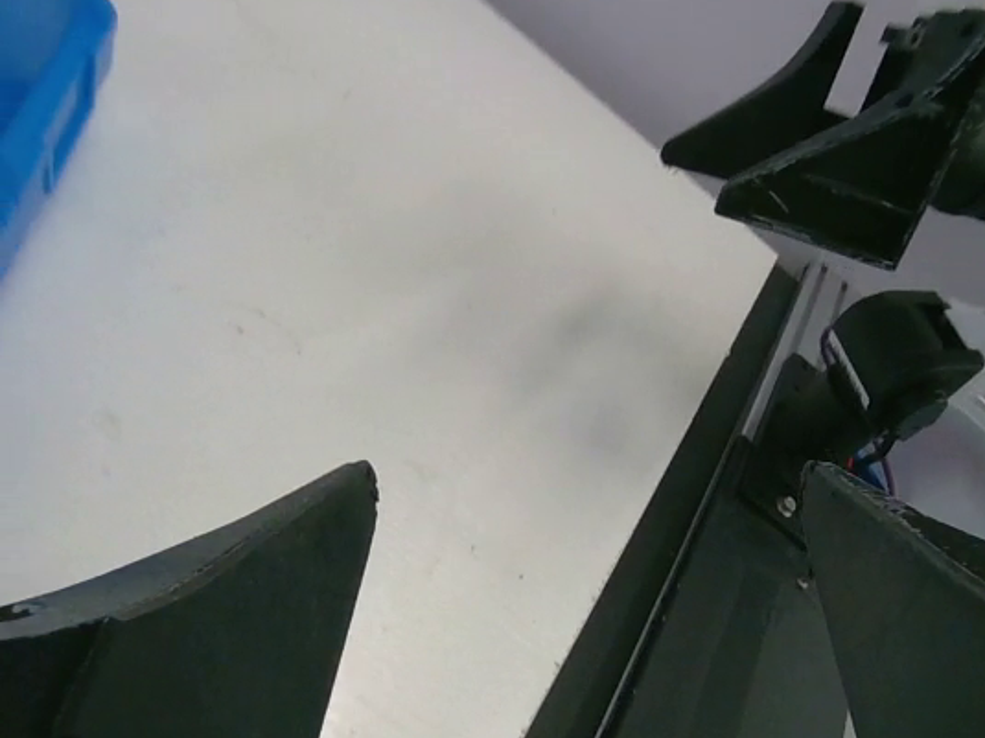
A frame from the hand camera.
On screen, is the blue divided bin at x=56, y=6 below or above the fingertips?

above

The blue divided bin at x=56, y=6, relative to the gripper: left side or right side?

left

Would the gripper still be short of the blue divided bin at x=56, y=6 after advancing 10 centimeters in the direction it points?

yes

